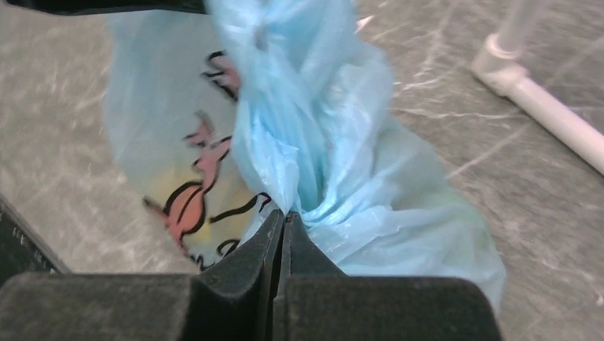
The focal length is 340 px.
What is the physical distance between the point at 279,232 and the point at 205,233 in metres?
0.163

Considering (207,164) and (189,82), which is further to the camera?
(207,164)

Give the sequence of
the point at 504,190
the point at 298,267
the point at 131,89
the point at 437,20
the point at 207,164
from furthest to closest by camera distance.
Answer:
1. the point at 437,20
2. the point at 504,190
3. the point at 207,164
4. the point at 131,89
5. the point at 298,267

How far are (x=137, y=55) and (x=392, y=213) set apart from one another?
171 mm

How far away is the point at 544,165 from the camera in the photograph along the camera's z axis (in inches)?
13.24

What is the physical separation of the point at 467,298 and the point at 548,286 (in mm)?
340

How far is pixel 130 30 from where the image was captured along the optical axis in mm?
193

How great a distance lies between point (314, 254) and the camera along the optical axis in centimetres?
9.3

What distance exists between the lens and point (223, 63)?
208 mm

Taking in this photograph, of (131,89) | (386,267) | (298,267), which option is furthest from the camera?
(131,89)

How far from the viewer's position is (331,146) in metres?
0.155

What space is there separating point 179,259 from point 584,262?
367mm

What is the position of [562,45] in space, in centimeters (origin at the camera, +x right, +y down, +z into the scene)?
(29.8, -14.4, 39.1)

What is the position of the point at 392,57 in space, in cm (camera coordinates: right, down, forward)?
(10.4, -13.0, 39.6)

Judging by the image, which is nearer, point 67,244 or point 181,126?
point 181,126

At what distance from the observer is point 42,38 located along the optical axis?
0.436 meters

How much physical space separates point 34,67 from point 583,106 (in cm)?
63.4

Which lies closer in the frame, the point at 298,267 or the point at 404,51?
the point at 298,267

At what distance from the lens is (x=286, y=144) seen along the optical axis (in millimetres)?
151

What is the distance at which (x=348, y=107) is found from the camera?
0.525ft

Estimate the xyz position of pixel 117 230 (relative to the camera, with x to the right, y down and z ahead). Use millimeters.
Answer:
(-183, 60, 332)

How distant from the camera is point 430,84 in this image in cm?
37.9

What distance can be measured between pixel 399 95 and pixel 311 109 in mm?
249
